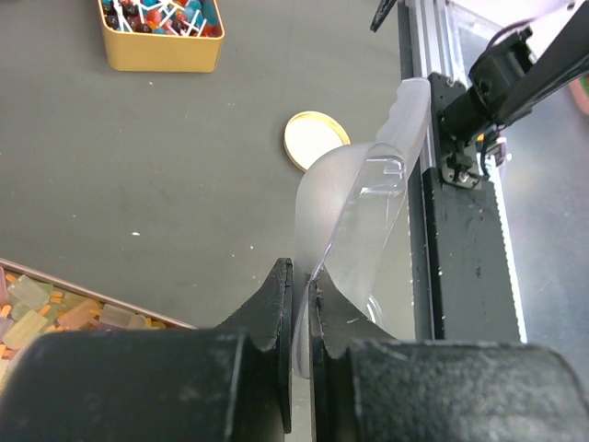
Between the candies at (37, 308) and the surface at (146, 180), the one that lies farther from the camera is the surface at (146, 180).
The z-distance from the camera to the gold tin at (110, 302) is 28.0 centimetres.
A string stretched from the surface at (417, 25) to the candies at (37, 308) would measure 66.3 centimetres.
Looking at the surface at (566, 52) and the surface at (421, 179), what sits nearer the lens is the surface at (566, 52).
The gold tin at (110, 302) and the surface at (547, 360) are 30.5 centimetres apart.
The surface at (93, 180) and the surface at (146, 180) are 4.5 centimetres apart.
